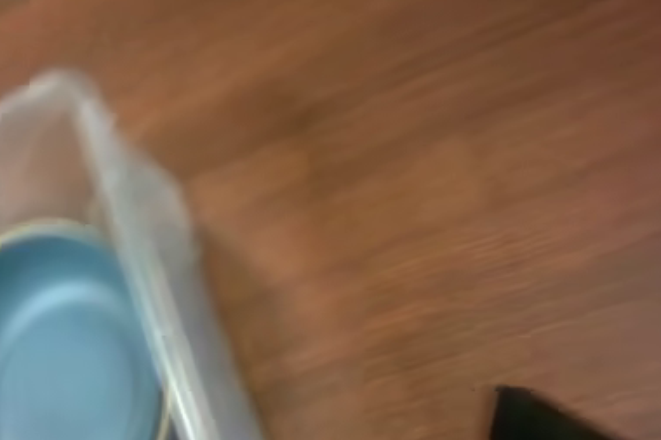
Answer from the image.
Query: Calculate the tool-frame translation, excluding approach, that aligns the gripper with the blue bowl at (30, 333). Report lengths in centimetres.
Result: left by 15.1 cm / down by 17.2 cm
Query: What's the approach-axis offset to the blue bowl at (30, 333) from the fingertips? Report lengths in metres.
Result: about 0.242 m
